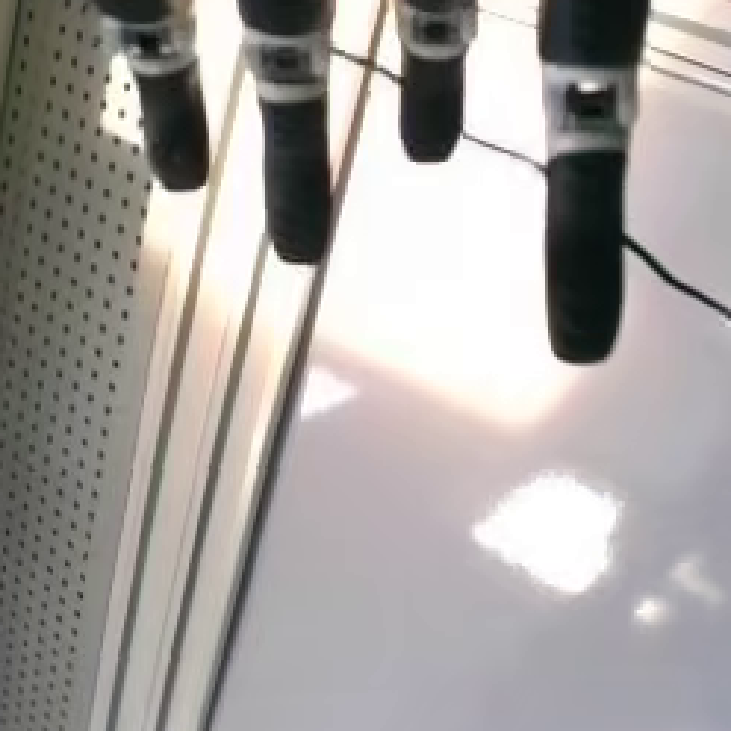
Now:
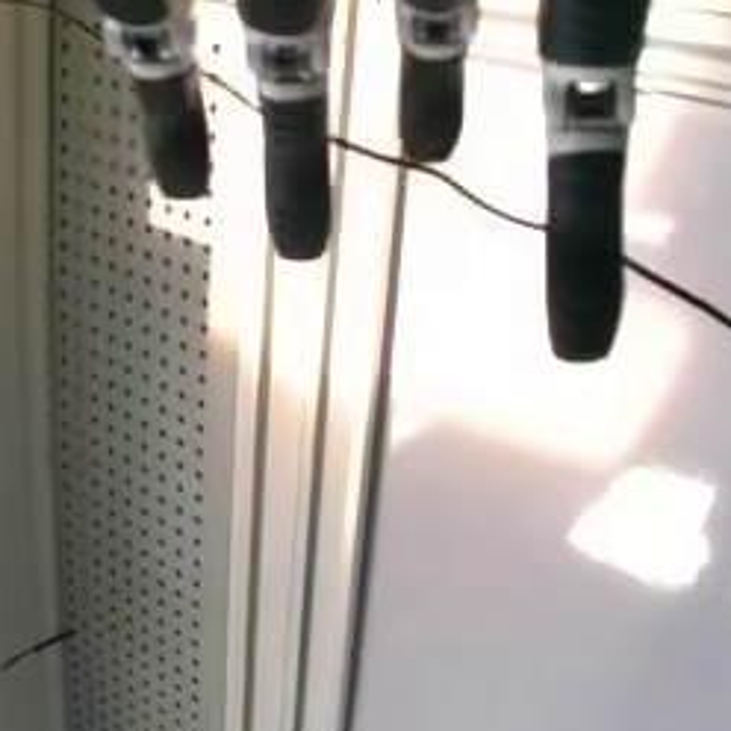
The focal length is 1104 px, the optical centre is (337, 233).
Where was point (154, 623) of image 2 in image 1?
[48, 532]
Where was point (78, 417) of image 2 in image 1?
[0, 313]
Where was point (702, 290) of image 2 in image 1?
[640, 263]
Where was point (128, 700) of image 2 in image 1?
[10, 607]
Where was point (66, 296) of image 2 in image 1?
[6, 190]
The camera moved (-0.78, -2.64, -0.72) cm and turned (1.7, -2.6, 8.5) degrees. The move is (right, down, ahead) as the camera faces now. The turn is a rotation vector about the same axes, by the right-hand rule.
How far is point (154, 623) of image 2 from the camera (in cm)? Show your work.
Match in image 1: (48, 532)
Lens distortion: too large to triangulate
Estimated depth ≈ 102.7 cm
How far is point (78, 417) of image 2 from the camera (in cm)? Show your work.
Match in image 1: (0, 313)
Lens distortion: too large to triangulate
Estimated depth ≈ 103.5 cm
